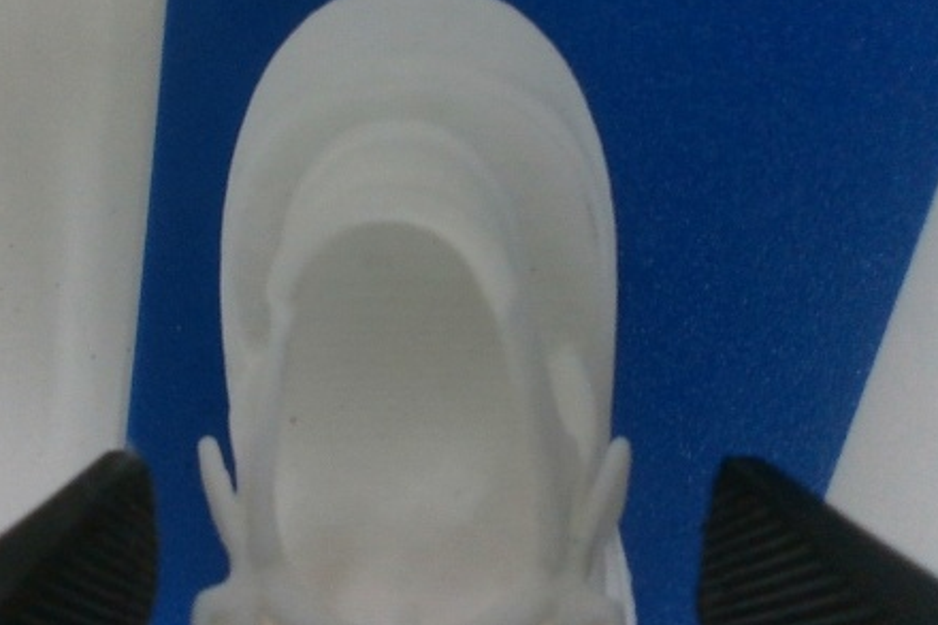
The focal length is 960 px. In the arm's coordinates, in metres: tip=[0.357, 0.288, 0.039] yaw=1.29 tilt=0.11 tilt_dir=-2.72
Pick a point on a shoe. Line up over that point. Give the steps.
Shoe: pixel (414, 316)
Where the gripper would land: (419, 473)
Offset right in the picture ≈ -0.001 m
Offset up in the picture ≈ 0.024 m
Picture right, in the arm's axes = (cos(yaw), sin(yaw)) = (cos(1.29), sin(1.29)) = (0.277, 0.961)
Picture up, in the arm's axes = (-sin(yaw), cos(yaw)) = (-0.961, 0.277)
Move = offset right × picture right + offset up × picture up = -0.001 × (0.277, 0.961) + 0.024 × (-0.961, 0.277) = (-0.023, 0.006) m
New position = tip + move = (0.357, 0.288) + (-0.023, 0.006) = (0.334, 0.294) m
Distance to move = √((-0.023)² + 0.006²) = 0.024 m
Lined up before moving (within 0.02 m)? 0.024 ≥ 0.02, so no
